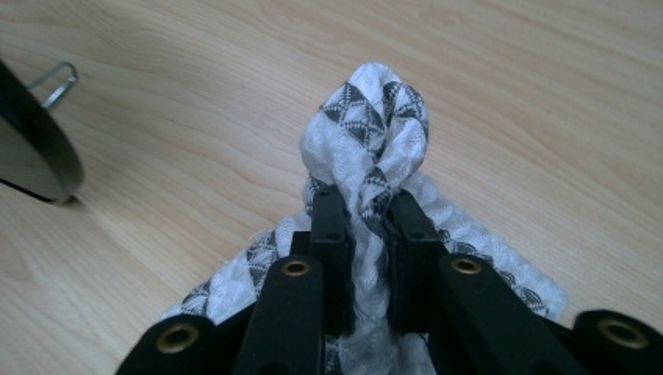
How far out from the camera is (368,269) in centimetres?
8.5

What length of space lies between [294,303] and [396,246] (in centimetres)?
3.2

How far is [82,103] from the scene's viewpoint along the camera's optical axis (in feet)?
0.733

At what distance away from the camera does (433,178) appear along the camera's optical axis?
20.0 centimetres

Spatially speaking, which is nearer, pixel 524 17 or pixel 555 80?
pixel 555 80

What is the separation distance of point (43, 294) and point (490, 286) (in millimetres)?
209

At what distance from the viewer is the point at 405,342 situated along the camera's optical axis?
0.297 ft

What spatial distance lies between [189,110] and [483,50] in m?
0.210

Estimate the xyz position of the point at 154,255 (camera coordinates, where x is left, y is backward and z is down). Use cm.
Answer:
(9.4, -17.9, 3.6)

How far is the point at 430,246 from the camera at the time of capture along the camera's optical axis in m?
0.075

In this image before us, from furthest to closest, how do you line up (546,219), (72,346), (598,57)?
(598,57) → (546,219) → (72,346)

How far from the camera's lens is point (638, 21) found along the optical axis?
0.855 feet

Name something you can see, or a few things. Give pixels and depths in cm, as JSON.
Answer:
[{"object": "cloth", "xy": [371, 127], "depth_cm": 9.4}]

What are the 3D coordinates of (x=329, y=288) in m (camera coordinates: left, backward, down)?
(0.000, -0.076, 0.023)

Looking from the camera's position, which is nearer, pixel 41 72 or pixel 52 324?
pixel 52 324

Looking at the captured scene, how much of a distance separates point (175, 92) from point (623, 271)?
0.928 ft

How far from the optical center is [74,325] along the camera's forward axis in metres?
0.164

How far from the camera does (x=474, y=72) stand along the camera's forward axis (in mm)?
236
